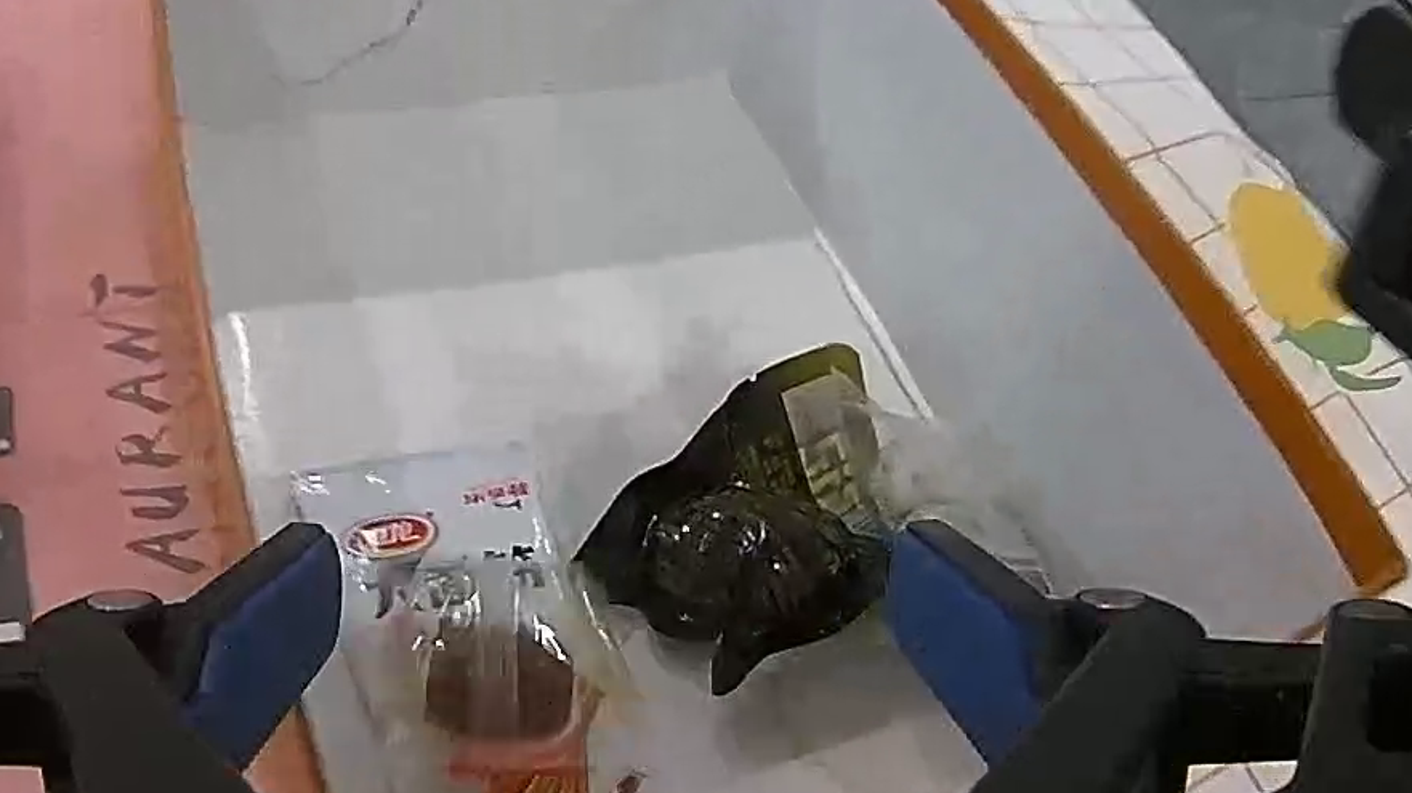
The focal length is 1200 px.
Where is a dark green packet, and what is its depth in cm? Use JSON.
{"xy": [738, 545], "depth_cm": 27.3}
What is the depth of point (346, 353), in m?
0.316
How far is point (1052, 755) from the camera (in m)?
0.073
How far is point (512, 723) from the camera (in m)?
0.238
